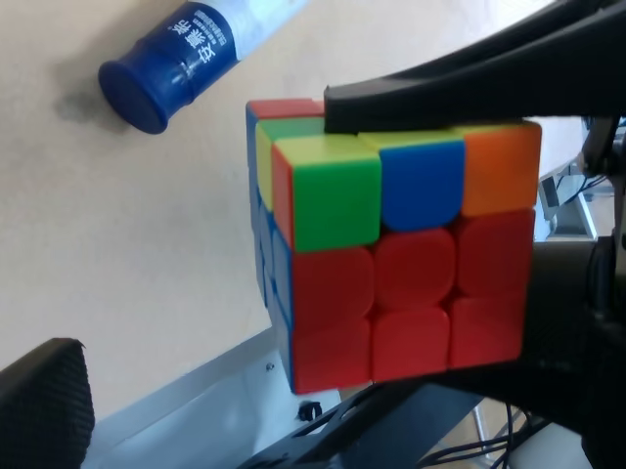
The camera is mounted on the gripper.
Can you tell how far the spot at pixel (263, 441) is from the camera? Measure in inches. A rough figure will do. Spell it out. -> twenty-five inches
How much farther away does the spot at pixel (4, 36) sit than the spot at pixel (571, 98)? Measure in inches. A rough figure will do. Spell it out. -> eight inches
How far back from the lens is the spot at pixel (185, 421)? Measure in inches. A rough figure will do. Spell it out. -> twenty-two inches
